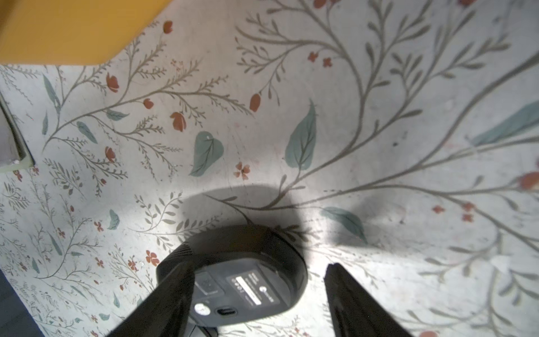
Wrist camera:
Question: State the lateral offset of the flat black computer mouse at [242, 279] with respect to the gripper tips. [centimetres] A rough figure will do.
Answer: 1 left

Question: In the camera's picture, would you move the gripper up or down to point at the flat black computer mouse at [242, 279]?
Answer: down

